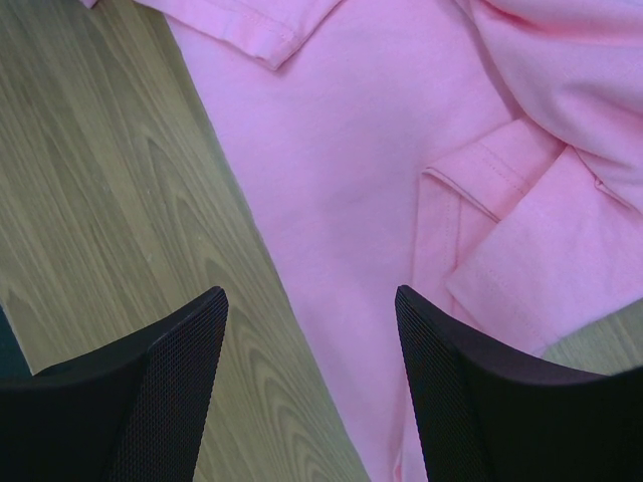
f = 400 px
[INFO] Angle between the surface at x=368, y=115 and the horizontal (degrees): 0°
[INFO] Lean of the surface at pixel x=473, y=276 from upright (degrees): 67°
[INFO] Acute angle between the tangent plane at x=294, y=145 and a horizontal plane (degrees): 0°
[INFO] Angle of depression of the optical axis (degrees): 74°
